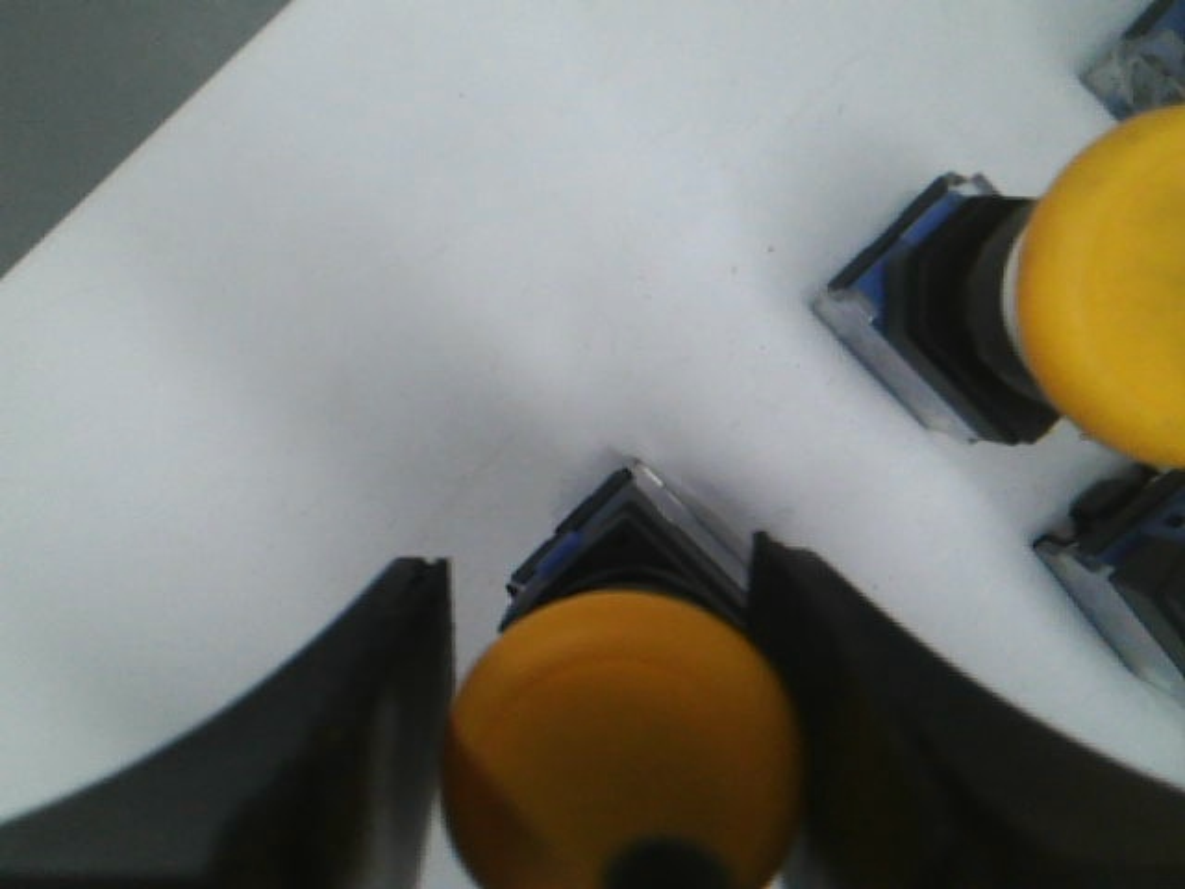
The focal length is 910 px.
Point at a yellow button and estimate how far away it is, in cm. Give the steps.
Pixel: (1100, 278)
Edge pixels: (1100, 139), (1100, 441)
Apparent size = 441 - 139 = 302 px
Actual size ≈ 3.2 cm
Distance from the camera = focal length · actual size / apparent size = 910 · 3.2 / 302 = 9.6 cm
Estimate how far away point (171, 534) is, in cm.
16.7
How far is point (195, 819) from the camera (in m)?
0.06
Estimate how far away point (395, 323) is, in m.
0.17
